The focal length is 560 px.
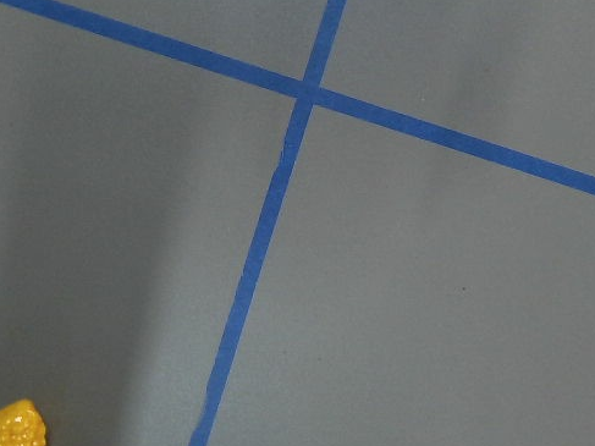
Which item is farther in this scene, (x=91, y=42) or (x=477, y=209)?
(x=477, y=209)

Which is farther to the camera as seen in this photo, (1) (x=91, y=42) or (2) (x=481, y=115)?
(2) (x=481, y=115)

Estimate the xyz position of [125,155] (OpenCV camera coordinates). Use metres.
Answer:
(-0.095, -0.037, 0.308)

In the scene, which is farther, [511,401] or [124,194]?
[511,401]

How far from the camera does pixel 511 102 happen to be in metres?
0.32

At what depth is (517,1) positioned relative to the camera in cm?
31.7

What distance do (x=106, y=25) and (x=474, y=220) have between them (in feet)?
0.76

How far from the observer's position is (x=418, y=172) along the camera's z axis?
32.3 centimetres

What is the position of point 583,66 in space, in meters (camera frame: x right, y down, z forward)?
(0.163, -0.089, 0.324)

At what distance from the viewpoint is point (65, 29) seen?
0.30 meters

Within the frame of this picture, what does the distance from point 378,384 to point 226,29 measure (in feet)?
0.72

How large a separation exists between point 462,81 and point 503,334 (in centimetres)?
15.0

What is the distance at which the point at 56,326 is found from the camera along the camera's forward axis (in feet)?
1.03

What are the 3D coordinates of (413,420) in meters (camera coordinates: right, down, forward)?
(0.069, 0.118, 0.337)

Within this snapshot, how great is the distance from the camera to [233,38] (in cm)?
30.7

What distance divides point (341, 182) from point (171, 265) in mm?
107

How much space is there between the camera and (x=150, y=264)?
1.034ft

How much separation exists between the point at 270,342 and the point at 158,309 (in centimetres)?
6.7

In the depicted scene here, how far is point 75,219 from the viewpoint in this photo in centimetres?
31.0

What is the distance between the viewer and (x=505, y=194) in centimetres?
32.8

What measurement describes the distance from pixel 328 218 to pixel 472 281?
0.09 m
